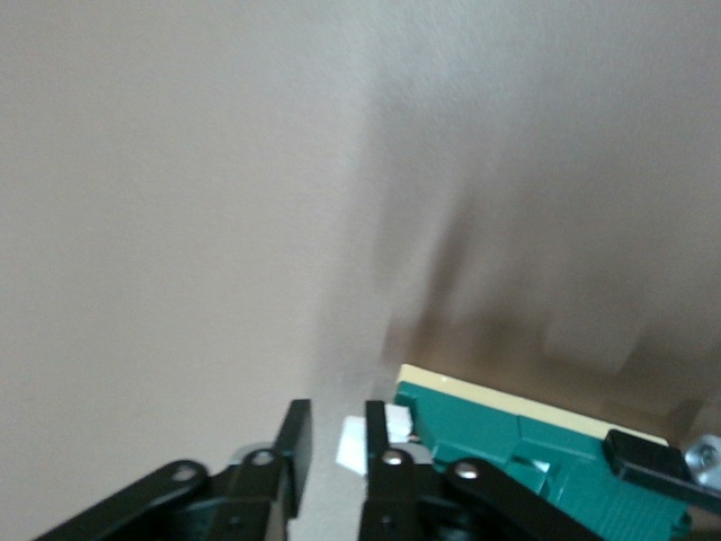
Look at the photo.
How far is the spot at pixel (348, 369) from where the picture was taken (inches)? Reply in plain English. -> The camera sees the spot at pixel (348, 369) at a depth of 8 in.
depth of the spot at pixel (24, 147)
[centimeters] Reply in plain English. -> The spot at pixel (24, 147) appears at a camera distance of 22 cm.
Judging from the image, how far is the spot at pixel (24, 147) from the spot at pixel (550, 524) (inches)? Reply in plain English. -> Taking depth into account, the spot at pixel (24, 147) and the spot at pixel (550, 524) are 11 in apart.
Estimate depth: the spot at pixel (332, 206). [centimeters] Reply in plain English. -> From where the picture was taken, the spot at pixel (332, 206) is about 19 cm away.
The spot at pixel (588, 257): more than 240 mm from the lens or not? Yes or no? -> No.
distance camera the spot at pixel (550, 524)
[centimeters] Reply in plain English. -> From the viewpoint of this photo, the spot at pixel (550, 524) is 9 cm away.
